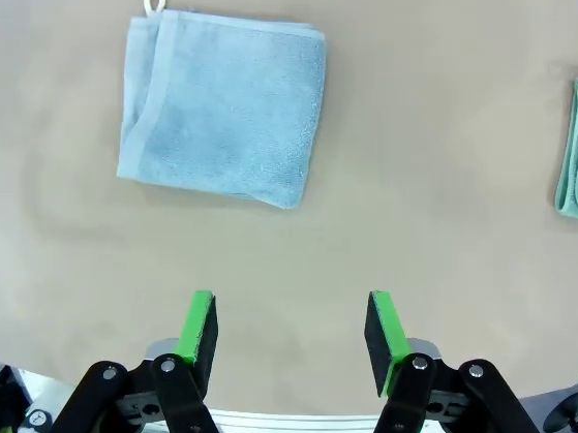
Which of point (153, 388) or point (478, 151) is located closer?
point (153, 388)

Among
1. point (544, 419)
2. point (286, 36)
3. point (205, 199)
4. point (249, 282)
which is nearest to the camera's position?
point (286, 36)

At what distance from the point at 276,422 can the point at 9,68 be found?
2.398 feet

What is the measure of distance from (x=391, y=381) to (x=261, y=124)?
28.3 cm

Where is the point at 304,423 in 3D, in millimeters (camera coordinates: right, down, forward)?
(32, 401, 653)

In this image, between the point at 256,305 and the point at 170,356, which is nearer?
the point at 170,356

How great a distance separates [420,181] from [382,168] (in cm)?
4.3

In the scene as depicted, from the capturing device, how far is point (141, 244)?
39.1 cm

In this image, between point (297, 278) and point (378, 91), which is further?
point (297, 278)

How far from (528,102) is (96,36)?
460mm

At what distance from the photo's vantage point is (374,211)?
37.5 centimetres

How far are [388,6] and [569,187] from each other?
28.0 centimetres

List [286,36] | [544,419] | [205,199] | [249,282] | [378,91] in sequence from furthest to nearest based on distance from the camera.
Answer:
[544,419] → [249,282] → [205,199] → [378,91] → [286,36]

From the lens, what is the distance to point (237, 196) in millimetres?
368

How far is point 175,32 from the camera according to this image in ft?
0.999

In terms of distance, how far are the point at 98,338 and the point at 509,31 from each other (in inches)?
24.13

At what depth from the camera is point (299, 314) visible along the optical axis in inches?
16.33

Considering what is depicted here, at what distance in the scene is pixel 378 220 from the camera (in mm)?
378

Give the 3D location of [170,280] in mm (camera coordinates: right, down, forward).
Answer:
(-134, 72, 404)

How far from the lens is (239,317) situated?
41.7cm

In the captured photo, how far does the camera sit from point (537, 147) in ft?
1.142

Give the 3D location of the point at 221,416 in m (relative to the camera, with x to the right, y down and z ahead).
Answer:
(-0.130, 0.396, 0.659)

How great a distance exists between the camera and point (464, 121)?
1.125 feet
